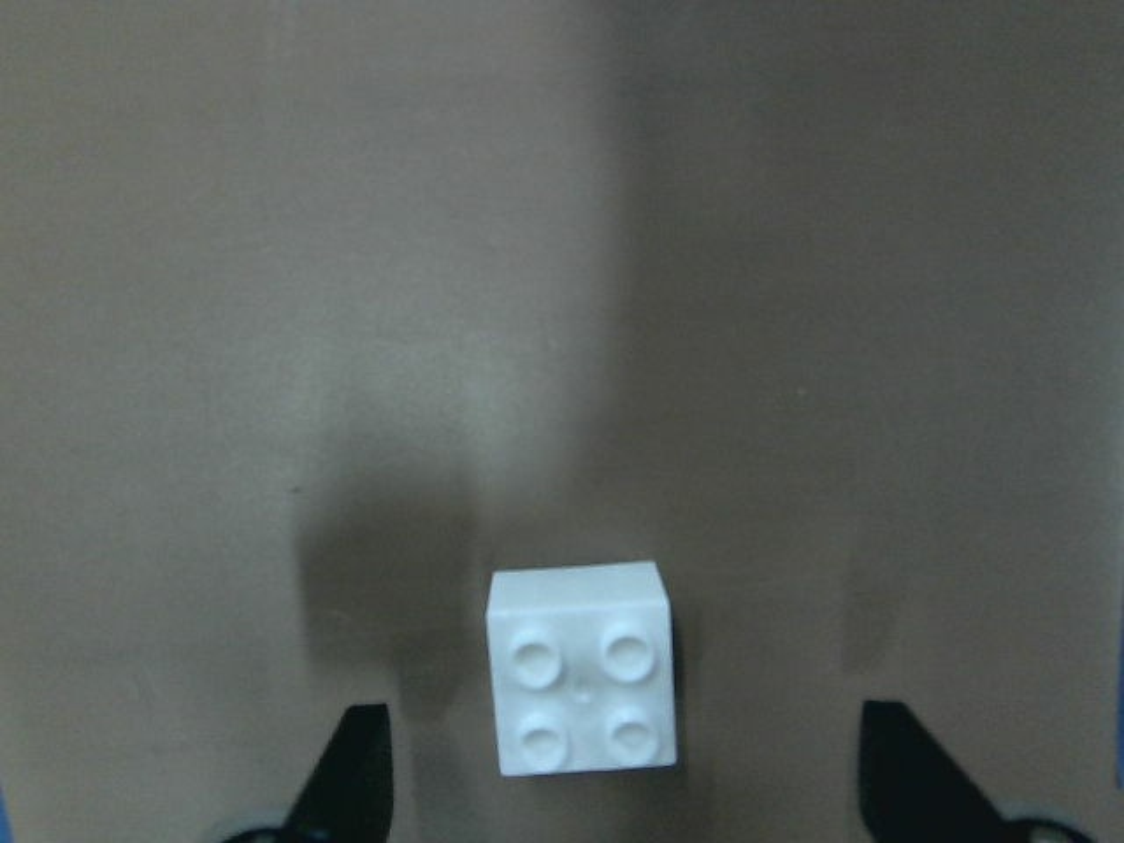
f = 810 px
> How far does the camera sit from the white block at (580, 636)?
It's about 14.3 cm away.
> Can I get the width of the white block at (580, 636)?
I'd estimate 3.2 cm.
